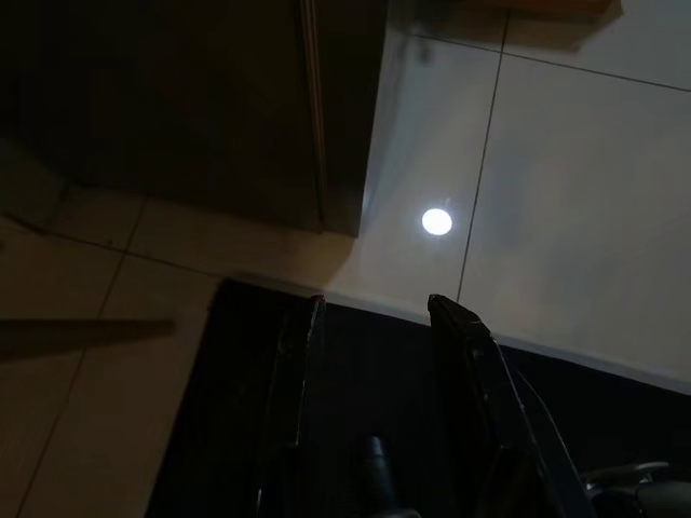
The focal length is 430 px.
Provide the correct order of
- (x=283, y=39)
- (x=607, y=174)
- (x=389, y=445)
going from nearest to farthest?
1. (x=283, y=39)
2. (x=389, y=445)
3. (x=607, y=174)

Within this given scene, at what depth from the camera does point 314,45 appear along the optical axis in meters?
0.316

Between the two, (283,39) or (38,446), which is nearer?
(283,39)

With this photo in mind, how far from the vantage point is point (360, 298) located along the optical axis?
0.778 metres

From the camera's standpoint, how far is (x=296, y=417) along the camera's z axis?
68 mm

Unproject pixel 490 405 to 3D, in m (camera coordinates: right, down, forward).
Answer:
(0.024, 0.024, 0.071)

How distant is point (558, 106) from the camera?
877 mm

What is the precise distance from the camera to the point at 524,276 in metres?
0.798

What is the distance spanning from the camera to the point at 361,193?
1.822 ft

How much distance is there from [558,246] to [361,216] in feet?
1.358

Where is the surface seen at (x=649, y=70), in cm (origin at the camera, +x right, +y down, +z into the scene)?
(63.2, -39.5, 89.4)

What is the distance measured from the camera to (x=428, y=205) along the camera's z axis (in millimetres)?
825

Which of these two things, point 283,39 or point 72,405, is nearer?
point 283,39

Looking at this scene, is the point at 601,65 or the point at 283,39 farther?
the point at 601,65

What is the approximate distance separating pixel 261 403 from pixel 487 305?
759 mm

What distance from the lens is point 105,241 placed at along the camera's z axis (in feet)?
2.711

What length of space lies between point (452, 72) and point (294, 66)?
2.129 ft

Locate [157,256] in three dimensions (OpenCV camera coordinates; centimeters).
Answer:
(-35.8, -0.7, 81.8)

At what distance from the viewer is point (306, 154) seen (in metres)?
0.483

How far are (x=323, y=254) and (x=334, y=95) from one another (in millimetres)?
454

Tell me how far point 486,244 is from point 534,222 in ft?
0.357

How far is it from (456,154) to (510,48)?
277 mm

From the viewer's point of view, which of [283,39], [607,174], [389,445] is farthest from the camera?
[607,174]
